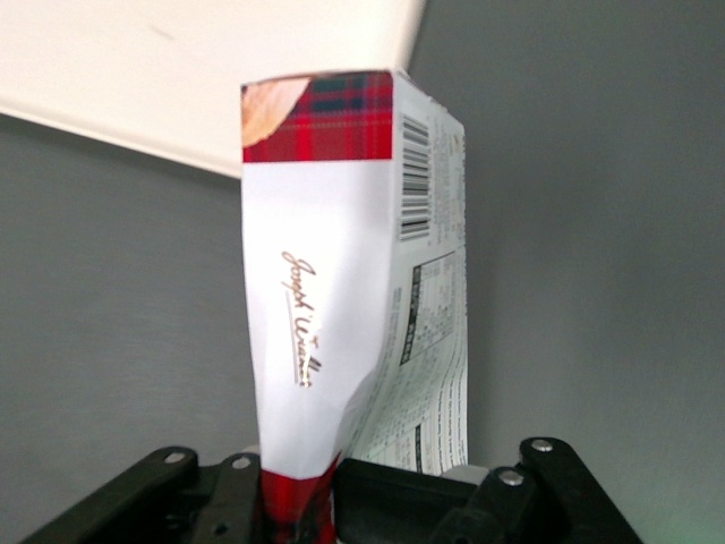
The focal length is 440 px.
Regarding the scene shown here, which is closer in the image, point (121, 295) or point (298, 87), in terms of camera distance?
point (298, 87)

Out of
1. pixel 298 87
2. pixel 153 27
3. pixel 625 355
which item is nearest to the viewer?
pixel 298 87

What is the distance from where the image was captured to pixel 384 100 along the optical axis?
0.089m

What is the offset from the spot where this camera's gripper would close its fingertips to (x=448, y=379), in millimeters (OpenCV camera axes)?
(44, -13, 6)

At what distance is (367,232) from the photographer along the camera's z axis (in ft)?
0.311

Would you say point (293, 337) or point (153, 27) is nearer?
point (293, 337)

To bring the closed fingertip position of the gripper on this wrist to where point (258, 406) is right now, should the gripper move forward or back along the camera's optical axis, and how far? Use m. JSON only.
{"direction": "back", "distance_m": 0.059}

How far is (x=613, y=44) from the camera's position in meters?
0.258

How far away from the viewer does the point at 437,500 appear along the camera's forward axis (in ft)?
0.300

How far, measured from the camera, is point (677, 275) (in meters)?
0.279

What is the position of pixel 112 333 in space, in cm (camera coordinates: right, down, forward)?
(-14.5, 3.2, 25.0)

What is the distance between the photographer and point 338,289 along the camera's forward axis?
96 millimetres

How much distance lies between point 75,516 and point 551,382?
0.258 m

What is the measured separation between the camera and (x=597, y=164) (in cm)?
26.8

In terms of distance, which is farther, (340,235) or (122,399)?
(122,399)

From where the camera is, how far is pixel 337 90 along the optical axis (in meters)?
0.089

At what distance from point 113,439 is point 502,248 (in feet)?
0.837

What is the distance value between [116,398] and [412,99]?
243 millimetres

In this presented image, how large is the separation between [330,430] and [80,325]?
21.1 cm

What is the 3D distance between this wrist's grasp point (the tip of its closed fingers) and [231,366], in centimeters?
11.5

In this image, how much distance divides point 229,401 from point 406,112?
214 millimetres

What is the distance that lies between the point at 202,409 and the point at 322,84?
222 mm

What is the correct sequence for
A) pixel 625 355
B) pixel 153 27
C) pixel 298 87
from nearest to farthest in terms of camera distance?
pixel 298 87 → pixel 153 27 → pixel 625 355

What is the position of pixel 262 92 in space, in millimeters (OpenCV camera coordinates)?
(-22, -39, 92)

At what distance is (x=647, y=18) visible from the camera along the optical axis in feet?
0.844

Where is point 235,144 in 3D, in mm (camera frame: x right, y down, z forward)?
(-75, -77, 253)

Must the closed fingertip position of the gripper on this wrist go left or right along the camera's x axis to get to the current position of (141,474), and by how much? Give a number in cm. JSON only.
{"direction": "left", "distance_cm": 4.3}
